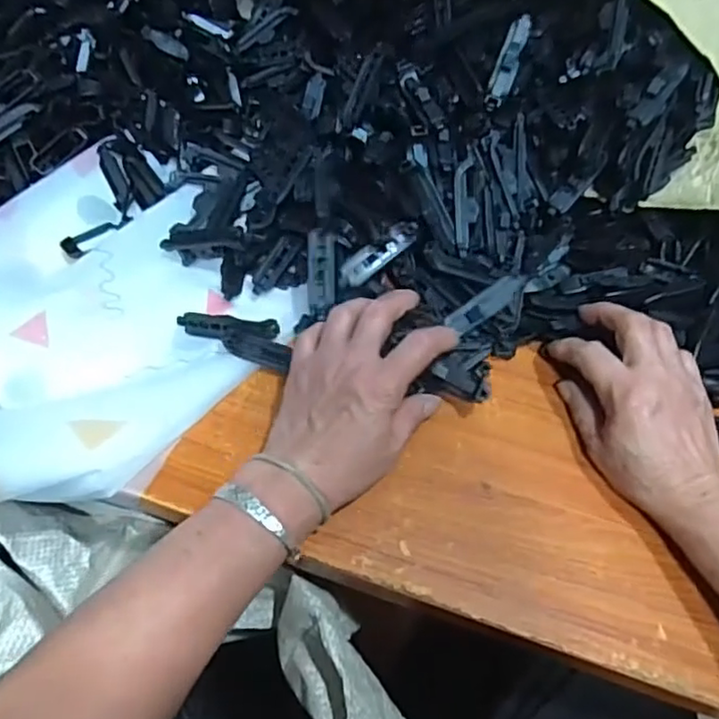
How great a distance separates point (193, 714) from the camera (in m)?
0.701

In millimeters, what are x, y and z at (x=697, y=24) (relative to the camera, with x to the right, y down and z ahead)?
(239, -238, 442)

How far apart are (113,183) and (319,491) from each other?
1.107ft

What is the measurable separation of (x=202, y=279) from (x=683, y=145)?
1.303 ft

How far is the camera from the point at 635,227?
1.729ft

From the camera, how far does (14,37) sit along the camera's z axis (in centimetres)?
59.2

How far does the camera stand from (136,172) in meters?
0.540

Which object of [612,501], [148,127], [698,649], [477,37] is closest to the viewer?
[698,649]

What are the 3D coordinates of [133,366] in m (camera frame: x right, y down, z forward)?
(-0.165, 0.005, 0.454)

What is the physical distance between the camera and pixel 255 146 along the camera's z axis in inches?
22.19

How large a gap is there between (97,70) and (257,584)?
483 millimetres

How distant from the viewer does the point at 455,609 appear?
1.232 feet

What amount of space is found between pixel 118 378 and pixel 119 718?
0.237 metres

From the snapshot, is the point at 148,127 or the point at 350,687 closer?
the point at 350,687

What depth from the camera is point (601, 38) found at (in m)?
0.440

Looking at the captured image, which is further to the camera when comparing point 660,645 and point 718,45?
point 718,45

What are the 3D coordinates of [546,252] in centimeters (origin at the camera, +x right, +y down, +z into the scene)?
(15.1, -8.7, 50.3)

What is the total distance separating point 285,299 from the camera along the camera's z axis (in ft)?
1.638

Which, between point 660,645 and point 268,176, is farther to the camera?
point 268,176

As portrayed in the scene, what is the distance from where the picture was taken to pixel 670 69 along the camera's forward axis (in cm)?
45.7

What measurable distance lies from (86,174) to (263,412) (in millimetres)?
261

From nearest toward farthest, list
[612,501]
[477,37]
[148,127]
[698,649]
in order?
[698,649] < [612,501] < [477,37] < [148,127]

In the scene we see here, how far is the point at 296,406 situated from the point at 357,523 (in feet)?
0.280
